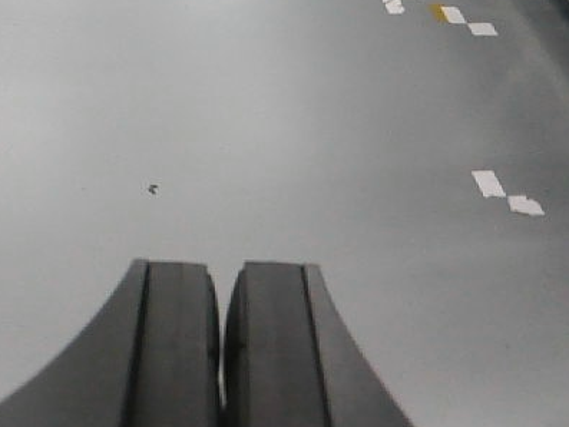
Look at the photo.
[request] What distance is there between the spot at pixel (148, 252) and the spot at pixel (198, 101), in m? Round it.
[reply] 0.4 m
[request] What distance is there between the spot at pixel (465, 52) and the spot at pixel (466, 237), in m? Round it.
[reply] 0.6 m
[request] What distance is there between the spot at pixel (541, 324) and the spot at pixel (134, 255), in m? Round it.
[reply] 0.7 m
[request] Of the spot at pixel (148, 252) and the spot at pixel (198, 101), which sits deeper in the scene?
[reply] the spot at pixel (198, 101)
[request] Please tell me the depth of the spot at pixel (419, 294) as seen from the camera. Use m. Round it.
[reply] 1.3 m
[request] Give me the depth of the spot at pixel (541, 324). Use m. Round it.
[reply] 1.3 m
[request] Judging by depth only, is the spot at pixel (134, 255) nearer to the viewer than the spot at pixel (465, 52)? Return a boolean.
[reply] true
